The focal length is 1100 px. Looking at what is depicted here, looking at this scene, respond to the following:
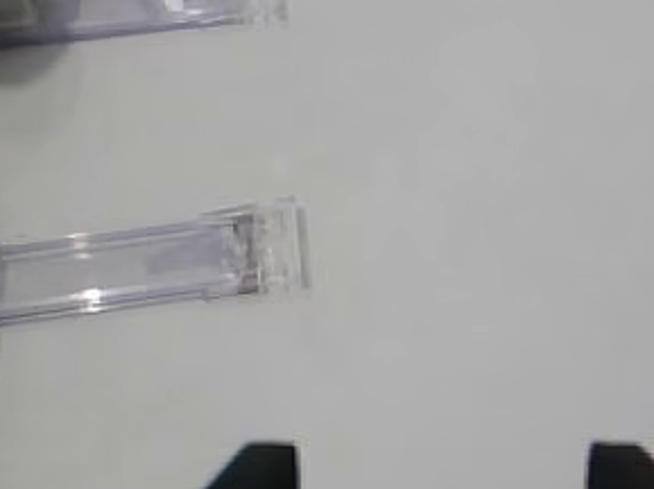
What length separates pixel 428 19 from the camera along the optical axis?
48.0 centimetres

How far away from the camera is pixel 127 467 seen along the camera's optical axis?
0.36 meters

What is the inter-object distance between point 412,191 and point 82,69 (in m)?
0.16

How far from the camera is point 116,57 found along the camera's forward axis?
1.598ft

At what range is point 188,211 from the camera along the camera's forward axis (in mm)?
430

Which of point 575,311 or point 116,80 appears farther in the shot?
point 116,80

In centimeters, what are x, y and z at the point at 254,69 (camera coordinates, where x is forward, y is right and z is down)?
(47.4, -3.0, -7.4)

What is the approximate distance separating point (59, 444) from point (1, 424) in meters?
0.02

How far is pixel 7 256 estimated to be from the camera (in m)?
0.42

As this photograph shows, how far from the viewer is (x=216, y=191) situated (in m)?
0.43

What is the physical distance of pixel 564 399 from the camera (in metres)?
0.36

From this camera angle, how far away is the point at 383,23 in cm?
48.2

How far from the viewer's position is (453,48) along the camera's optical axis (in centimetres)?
46.8

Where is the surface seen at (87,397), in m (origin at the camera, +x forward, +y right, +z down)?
(0.383, -0.080, 0.052)

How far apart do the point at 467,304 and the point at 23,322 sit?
15.7cm

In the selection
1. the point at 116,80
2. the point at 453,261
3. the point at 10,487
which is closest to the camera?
the point at 10,487

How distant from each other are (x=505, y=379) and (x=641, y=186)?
9.9cm

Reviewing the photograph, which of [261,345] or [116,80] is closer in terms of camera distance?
[261,345]

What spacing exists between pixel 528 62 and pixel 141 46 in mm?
166

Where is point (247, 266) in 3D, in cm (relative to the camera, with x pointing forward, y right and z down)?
(41.0, -2.9, 0.8)

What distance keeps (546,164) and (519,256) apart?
0.151 ft

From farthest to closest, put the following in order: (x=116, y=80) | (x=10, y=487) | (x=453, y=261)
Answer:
(x=116, y=80) → (x=453, y=261) → (x=10, y=487)

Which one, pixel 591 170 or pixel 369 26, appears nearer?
pixel 591 170
